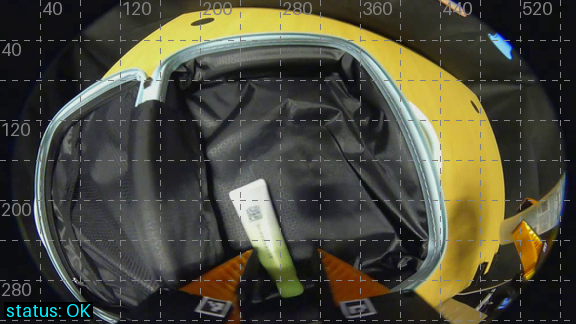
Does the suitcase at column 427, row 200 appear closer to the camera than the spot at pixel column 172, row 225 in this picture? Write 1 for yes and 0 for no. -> 0
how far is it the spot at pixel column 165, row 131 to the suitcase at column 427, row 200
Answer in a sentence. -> My estimate is 23.2 cm.
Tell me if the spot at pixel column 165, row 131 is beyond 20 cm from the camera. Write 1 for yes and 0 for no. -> 0
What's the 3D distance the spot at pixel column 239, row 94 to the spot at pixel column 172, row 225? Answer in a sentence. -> They're about 16.2 cm apart.
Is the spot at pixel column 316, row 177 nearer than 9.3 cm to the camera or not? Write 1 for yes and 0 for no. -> 0
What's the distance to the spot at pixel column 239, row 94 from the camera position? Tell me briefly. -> Looks like 19.0 cm.
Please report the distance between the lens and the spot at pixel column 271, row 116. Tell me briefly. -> Approximately 18.7 cm.
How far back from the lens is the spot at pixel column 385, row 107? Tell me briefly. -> 16.9 cm or so.
